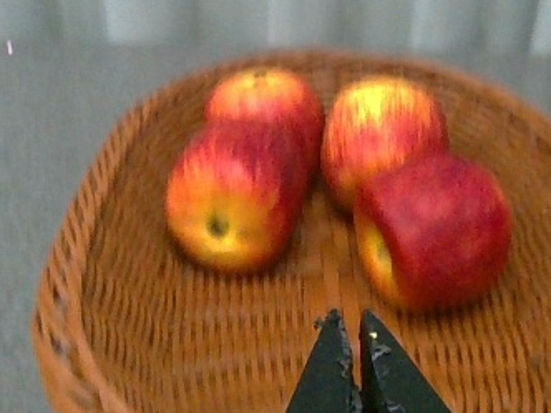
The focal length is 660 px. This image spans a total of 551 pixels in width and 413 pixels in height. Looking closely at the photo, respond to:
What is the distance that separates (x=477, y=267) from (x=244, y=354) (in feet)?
0.35

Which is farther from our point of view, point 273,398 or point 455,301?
point 455,301

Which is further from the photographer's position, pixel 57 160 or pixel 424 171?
pixel 57 160

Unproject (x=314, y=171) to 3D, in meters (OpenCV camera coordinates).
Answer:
(0.022, -0.020, 0.380)

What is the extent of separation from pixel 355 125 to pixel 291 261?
7.8 centimetres

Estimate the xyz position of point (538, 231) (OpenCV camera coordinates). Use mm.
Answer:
(128, 12, 322)

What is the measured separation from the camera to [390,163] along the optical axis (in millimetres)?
326

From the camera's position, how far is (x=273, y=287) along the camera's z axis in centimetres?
32.6

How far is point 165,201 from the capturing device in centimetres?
35.4

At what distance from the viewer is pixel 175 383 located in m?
0.27

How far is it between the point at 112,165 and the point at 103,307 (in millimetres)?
87

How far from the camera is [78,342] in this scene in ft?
0.71

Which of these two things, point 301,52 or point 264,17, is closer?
point 301,52

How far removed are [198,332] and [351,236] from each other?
10.9 centimetres

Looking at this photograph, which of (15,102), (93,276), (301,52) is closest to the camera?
(93,276)

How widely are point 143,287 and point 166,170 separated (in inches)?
3.60

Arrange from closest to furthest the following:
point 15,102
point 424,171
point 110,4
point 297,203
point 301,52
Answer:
point 424,171 < point 297,203 < point 301,52 < point 15,102 < point 110,4

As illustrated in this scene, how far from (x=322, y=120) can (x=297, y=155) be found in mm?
52

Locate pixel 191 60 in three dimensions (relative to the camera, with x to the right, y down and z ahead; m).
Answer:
(-0.079, -0.138, 0.620)

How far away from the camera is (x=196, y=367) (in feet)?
0.91

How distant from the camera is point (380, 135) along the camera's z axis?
33.1cm

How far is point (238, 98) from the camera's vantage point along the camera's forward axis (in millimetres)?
364

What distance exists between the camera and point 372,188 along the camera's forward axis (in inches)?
11.57
